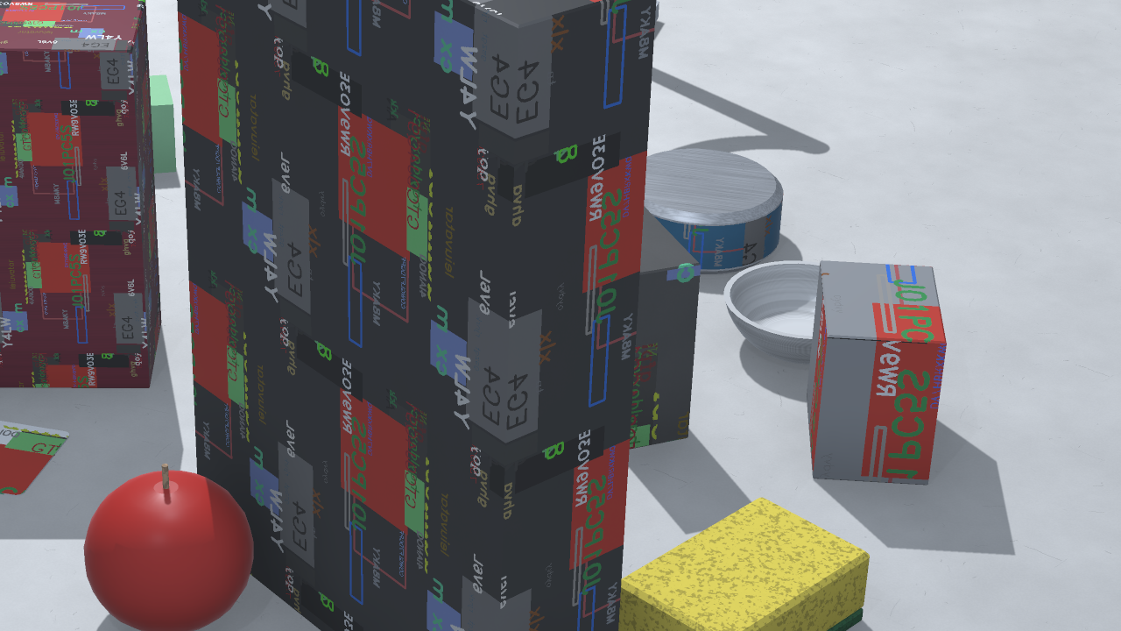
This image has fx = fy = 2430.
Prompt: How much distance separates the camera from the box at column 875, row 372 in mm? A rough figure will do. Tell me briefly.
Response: About 1053 millimetres from the camera.

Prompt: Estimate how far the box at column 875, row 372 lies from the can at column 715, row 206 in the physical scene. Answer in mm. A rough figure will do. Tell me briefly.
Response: Approximately 209 millimetres.

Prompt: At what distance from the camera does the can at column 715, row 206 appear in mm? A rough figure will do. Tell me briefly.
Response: Looks like 1237 millimetres.

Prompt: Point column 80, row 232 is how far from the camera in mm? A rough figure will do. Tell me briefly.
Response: 1086 millimetres from the camera.

